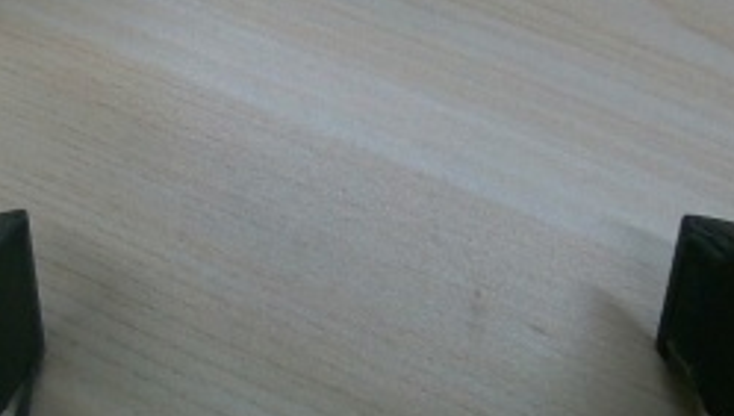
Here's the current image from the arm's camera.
### The point at (549, 414) is how far from the point at (207, 25)?
[1] 46 millimeters [2] 91 millimeters
[2]

### Any idea how far the point at (591, 51) is from the point at (399, 92)?
[1] 40 millimeters [2] 19 millimeters [3] 9 millimeters [4] 84 millimeters
[1]

### Give me the depth of the point at (399, 92).
[1] 250 millimeters [2] 58 millimeters [3] 120 millimeters
[3]

### checking depth order, the point at (207, 25) or the point at (140, 355) nearer the camera?
[1] the point at (140, 355) [2] the point at (207, 25)
[1]

### Now determine: the point at (591, 51) or the point at (549, 414), which is farther from the camera?
[1] the point at (549, 414) [2] the point at (591, 51)
[2]

### Is the point at (272, 119) less than 70 millimeters from the camera?
[1] No [2] Yes
[1]

### What's the distance from my viewpoint to the point at (260, 249)?
[1] 14 millimeters [2] 53 millimeters [3] 27 millimeters [4] 104 millimeters
[4]

